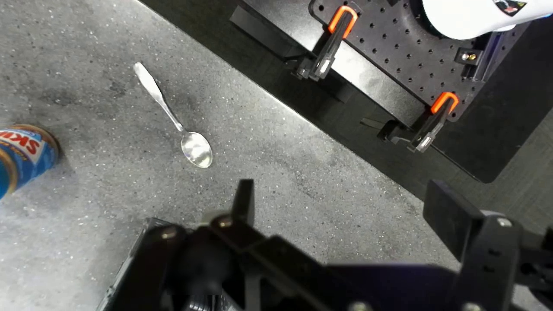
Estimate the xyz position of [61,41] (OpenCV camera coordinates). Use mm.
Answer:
(-288, -152, 418)

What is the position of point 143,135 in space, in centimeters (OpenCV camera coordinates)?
(-20.0, -3.1, 46.5)

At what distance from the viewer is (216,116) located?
47.5 cm

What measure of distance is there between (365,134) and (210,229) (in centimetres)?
141.6

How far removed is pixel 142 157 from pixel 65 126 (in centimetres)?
11.0

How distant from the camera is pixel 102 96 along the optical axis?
442 millimetres

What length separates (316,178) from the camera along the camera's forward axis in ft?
1.752

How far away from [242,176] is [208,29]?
0.936 meters

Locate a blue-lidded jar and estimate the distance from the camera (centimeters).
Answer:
[32, 155], 40.1 centimeters

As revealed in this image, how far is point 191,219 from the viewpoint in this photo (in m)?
0.516

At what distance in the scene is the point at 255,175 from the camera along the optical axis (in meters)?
0.513

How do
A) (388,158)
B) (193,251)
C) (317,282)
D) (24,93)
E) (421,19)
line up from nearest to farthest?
(317,282) → (193,251) → (24,93) → (421,19) → (388,158)

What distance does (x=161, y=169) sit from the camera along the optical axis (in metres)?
0.484

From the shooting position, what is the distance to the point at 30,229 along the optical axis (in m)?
0.479

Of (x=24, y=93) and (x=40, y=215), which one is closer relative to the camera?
(x=24, y=93)

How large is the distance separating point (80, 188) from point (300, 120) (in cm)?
34.6

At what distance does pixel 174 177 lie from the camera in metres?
0.491

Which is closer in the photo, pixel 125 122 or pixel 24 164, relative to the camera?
pixel 24 164
